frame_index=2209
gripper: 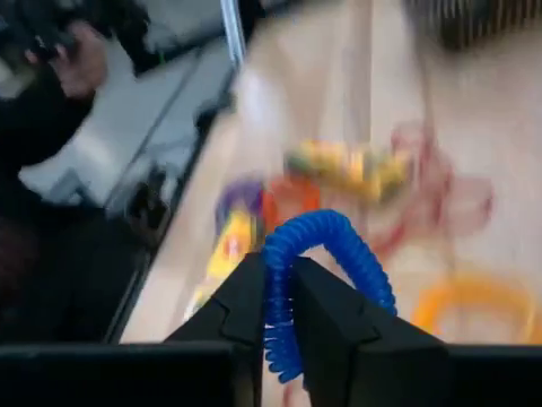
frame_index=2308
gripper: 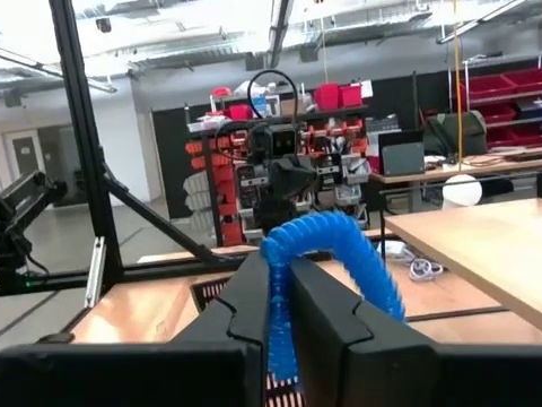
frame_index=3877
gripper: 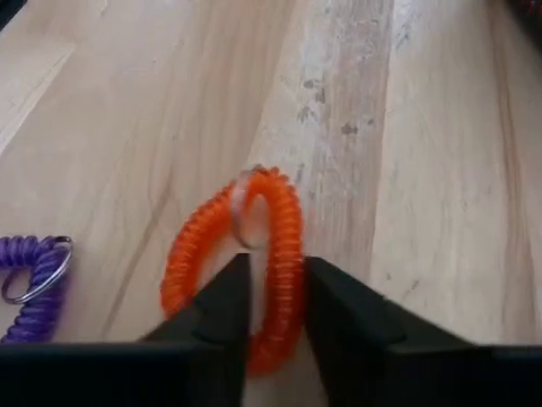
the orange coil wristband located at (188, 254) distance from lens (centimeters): 9.0
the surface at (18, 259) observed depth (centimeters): 8.2
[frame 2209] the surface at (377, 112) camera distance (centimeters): 31.7
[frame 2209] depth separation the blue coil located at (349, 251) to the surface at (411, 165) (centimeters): 14.9
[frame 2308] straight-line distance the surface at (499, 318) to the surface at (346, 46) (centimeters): 453.5
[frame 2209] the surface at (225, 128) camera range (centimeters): 42.4
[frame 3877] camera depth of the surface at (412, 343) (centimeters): 5.9
